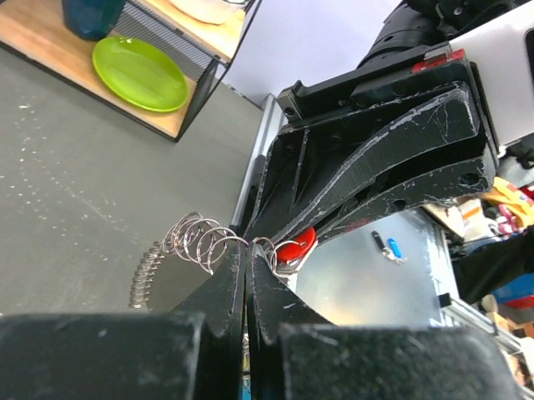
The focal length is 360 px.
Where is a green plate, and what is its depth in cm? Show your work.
Location: (135, 70)
Opposite edges: (94, 50), (187, 97)
Apparent span = sqrt((187 - 94)**2 + (97 - 50)**2) = 104 px
Real span ~ 14.9 cm
Distance = focal length * real span / apparent span = 360 * 14.9 / 104 = 51.6 cm
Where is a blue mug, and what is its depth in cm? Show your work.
Location: (92, 7)
Opposite edges: (64, 12), (120, 12)
Apparent span = 120 - 64 = 56 px
Real span ~ 7.9 cm
Distance = focal length * real span / apparent span = 360 * 7.9 / 56 = 50.8 cm
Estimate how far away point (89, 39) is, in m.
0.54
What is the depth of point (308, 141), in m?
0.19
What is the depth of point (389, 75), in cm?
16.5
